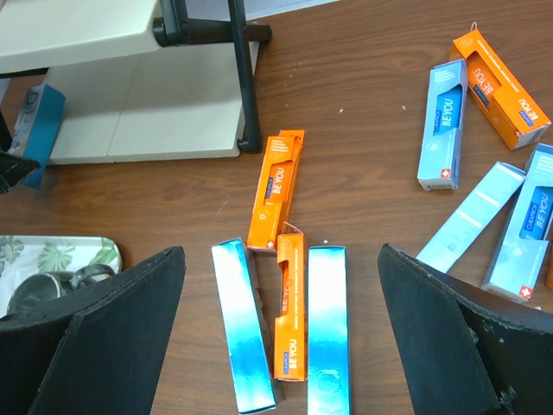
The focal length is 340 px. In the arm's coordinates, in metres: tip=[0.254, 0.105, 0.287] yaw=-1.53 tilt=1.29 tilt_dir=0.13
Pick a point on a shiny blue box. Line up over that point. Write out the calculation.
Shiny blue box: at (327, 283)
Going straight down, the gripper lands at: (345, 313)
Error right in the image ≈ -0.017 m
Error up in the image ≈ 0.031 m
Image right, in the arm's axes = (cos(yaw), sin(yaw)) = (cos(-1.53), sin(-1.53)) = (0.041, -0.999)
Image up, in the arm's axes = (-sin(yaw), cos(yaw)) = (0.999, 0.041)
Move = error right · image right + error up · image up = -0.017 · (0.041, -0.999) + 0.031 · (0.999, 0.041) = (0.030, 0.018) m
New position = tip + move = (0.254, 0.105) + (0.030, 0.018) = (0.284, 0.123) m
Length of the move = √(0.030² + 0.018²) = 0.035 m
Lined up already (within 0.02 m)? 0.035 ≥ 0.02, so no
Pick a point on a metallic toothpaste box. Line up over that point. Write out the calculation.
Metallic toothpaste box: at (499, 183)
Going straight down, the gripper lands at: (345, 313)
Error right in the image ≈ 0.172 m
Error up in the image ≈ 0.127 m
Image right, in the arm's axes = (cos(yaw), sin(yaw)) = (cos(-1.53), sin(-1.53)) = (0.041, -0.999)
Image up, in the arm's axes = (-sin(yaw), cos(yaw)) = (0.999, 0.041)
Move = error right · image right + error up · image up = 0.172 · (0.041, -0.999) + 0.127 · (0.999, 0.041) = (0.134, -0.167) m
New position = tip + move = (0.254, 0.105) + (0.134, -0.167) = (0.388, -0.062) m
Length of the move = √(0.134² + (-0.167)²) = 0.214 m
Lined up already (within 0.02 m)? 0.214 ≥ 0.02, so no
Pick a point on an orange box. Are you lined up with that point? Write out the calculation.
Orange box: at (517, 118)
Going straight down, the gripper lands at: (345, 313)
Error right in the image ≈ 0.206 m
Error up in the image ≈ 0.203 m
Image right, in the arm's axes = (cos(yaw), sin(yaw)) = (cos(-1.53), sin(-1.53)) = (0.041, -0.999)
Image up, in the arm's axes = (-sin(yaw), cos(yaw)) = (0.999, 0.041)
Move = error right · image right + error up · image up = 0.206 · (0.041, -0.999) + 0.203 · (0.999, 0.041) = (0.211, -0.197) m
New position = tip + move = (0.254, 0.105) + (0.211, -0.197) = (0.465, -0.092) m
Length of the move = √(0.211² + (-0.197)²) = 0.289 m
Lined up (within 0.02 m)? 0.289 ≥ 0.02, so no
